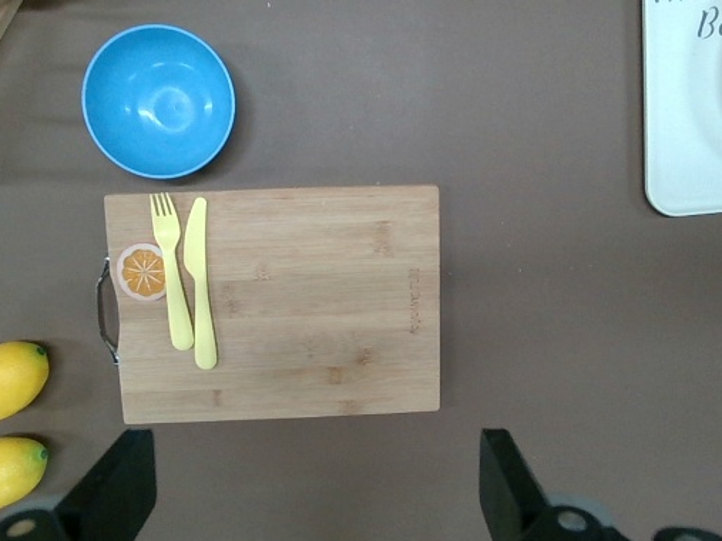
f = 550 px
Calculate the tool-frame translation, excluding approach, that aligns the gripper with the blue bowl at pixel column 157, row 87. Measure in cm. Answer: Left by 17.6cm; up by 16.8cm.
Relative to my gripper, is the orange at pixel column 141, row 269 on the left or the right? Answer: Left.
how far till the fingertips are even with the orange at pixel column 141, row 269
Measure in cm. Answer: 37.7cm.
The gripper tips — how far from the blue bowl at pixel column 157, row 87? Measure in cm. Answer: 44.6cm.
